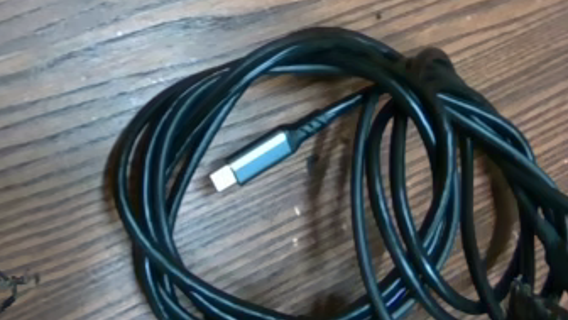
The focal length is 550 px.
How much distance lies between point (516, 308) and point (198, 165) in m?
0.117

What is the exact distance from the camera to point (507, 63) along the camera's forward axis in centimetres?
24.1

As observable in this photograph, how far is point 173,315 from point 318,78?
99mm

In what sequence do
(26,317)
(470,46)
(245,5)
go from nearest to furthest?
(26,317) → (245,5) → (470,46)

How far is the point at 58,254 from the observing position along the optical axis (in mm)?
171

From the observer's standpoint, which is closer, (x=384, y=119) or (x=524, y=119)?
(x=384, y=119)

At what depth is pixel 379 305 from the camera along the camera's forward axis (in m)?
0.173

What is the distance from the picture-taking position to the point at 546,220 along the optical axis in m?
0.215

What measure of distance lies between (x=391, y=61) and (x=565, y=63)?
0.103m

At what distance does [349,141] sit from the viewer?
0.211 metres

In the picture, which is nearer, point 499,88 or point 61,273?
point 61,273

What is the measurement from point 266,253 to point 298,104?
0.180 ft

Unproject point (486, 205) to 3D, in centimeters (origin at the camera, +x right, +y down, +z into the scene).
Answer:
(8.2, 1.8, 23.2)

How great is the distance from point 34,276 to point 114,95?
6.2 cm

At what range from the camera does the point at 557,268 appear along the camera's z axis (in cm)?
20.7

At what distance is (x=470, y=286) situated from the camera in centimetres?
22.7

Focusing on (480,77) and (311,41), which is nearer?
(311,41)

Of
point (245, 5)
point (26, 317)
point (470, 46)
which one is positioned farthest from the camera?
point (470, 46)

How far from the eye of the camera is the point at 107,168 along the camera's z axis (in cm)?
17.8

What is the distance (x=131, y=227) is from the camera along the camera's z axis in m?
0.160

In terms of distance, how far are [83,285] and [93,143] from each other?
45mm

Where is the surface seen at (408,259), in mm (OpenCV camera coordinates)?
(37, 30, 173)

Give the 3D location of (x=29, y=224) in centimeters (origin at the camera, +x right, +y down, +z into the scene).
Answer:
(-8.0, 2.0, 16.8)
